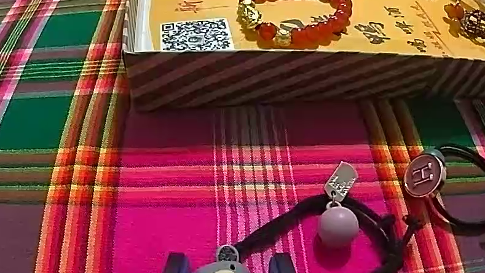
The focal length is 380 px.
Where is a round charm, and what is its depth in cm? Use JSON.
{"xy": [425, 172], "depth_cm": 14.7}
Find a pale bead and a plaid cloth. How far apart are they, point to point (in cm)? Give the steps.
Pale bead: at (336, 225), depth ≈ 13.2 cm
Plaid cloth: at (36, 203), depth ≈ 14.0 cm
Gap in the image plane ≈ 11.8 cm
Depth gap = 14.0 - 13.2 = 0.8 cm
Total distance = sqrt(gap in the image plane^2 + depth gap^2) = sqrt(11.8^2 + 0.8^2) = 11.8 cm
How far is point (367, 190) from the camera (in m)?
0.154
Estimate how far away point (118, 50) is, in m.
0.197
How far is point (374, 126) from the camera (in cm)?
17.5
